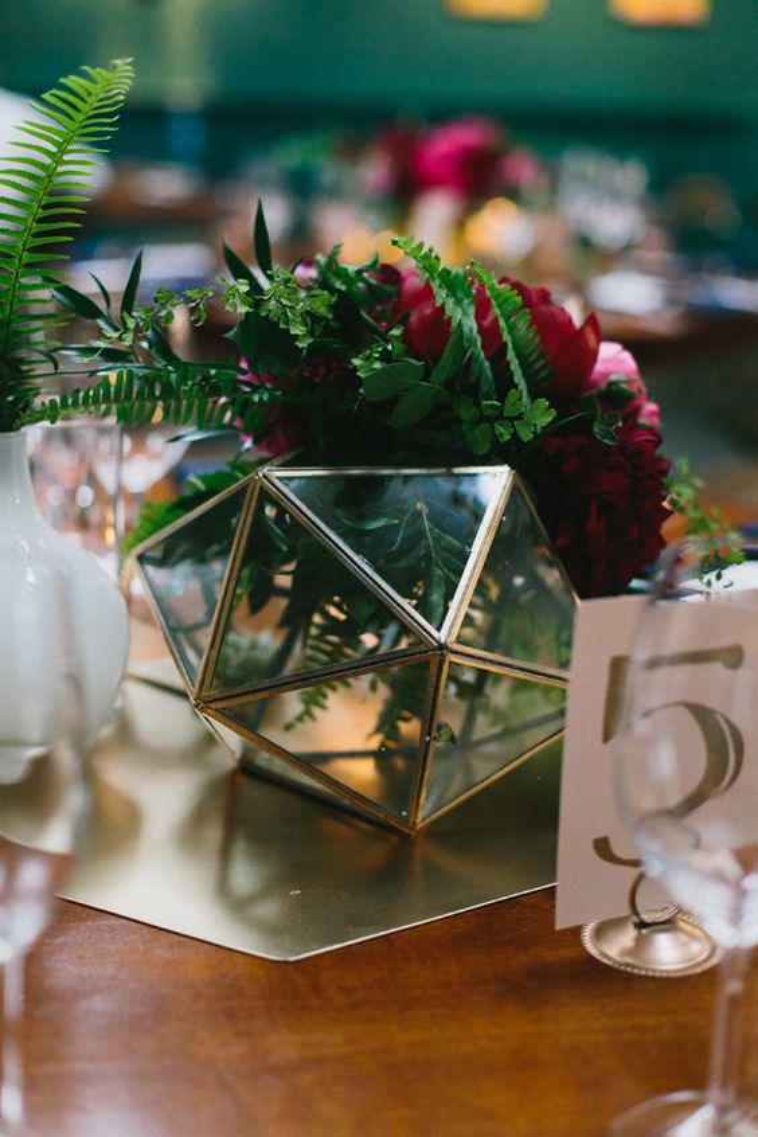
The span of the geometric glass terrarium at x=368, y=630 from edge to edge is 197 mm.
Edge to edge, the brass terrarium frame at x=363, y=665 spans 196 mm.
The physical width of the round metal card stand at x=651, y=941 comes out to 57 mm.
